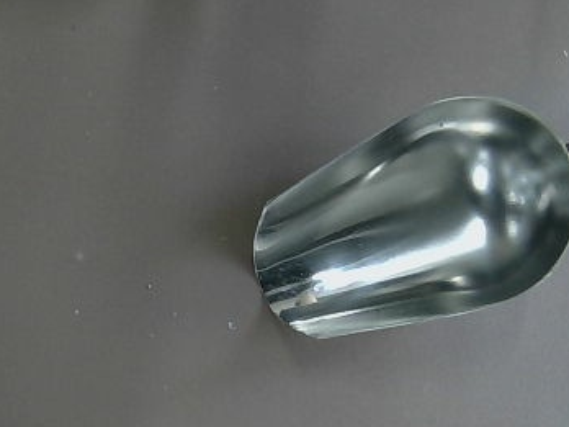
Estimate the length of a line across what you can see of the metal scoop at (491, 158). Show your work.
Physical size ≈ 8.8 cm
Endpoints: (459, 98), (550, 268)
Size in the image = √((550 - 459)² + (268 - 98)²) = 193 px
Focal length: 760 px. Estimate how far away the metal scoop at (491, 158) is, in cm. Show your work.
Distance from the camera = focal length · physical size / size in the image = 760 · 8.8 / 193 = 34.7 cm
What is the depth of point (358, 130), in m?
0.382
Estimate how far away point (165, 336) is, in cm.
36.7
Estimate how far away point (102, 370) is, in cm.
36.5
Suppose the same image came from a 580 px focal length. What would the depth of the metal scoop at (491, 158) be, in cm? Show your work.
Distance from the camera = focal length · physical size / size in the image = 580 · 8.8 / 193 = 26.4 cm
